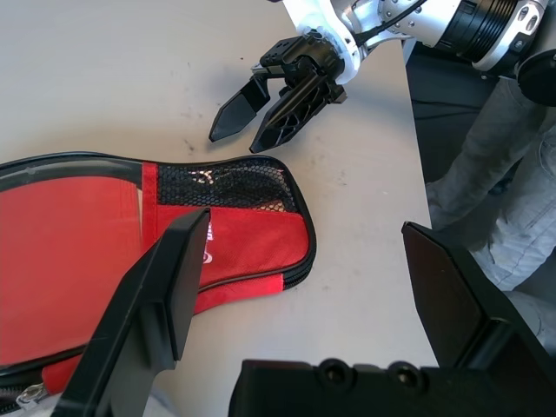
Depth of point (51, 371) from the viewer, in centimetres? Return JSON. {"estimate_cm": 20.0}
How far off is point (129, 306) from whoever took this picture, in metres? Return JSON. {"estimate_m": 0.076}
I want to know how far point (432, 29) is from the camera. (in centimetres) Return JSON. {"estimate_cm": 28.0}
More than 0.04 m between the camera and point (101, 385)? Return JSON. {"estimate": true}
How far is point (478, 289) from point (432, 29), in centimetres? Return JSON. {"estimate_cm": 26.9}
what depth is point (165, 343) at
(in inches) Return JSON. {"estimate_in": 3.4}
